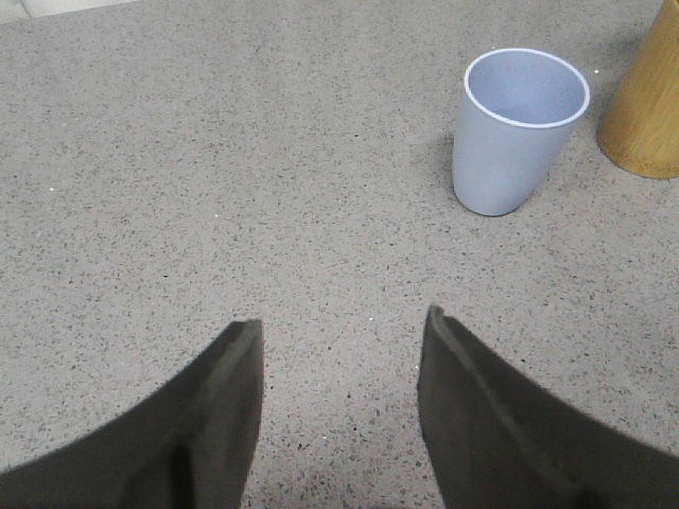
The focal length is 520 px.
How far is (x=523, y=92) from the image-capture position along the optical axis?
37.3 centimetres

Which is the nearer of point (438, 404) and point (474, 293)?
point (438, 404)

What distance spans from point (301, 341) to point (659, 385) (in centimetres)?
22.6

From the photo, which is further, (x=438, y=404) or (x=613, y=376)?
(x=613, y=376)

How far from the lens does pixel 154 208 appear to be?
40.8 centimetres

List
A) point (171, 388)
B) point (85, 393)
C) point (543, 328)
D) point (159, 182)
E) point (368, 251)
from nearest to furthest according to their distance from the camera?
point (171, 388) < point (85, 393) < point (543, 328) < point (368, 251) < point (159, 182)

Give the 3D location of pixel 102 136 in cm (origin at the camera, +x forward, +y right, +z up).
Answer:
(45.4, -20.6, 8.2)

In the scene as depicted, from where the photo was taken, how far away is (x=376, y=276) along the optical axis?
372 millimetres

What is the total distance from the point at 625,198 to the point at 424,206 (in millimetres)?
159

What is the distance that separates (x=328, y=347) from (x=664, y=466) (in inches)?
11.20

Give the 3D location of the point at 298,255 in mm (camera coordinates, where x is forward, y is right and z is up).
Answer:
(382, -31, -18)

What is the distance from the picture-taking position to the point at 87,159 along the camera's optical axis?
43.7cm

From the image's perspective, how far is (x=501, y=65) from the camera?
0.356m

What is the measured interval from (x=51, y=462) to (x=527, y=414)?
65 millimetres

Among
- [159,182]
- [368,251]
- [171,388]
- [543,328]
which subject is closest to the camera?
[171,388]

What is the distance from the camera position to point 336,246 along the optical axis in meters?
0.387

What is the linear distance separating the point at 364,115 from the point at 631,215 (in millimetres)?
233

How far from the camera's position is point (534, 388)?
0.085 metres

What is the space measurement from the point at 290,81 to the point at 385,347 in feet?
0.926

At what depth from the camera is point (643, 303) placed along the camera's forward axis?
0.360 metres

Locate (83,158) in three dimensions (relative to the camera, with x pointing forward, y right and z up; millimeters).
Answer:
(438, -215, 61)

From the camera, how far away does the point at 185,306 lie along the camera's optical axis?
0.358 m

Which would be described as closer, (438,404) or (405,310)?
(438,404)
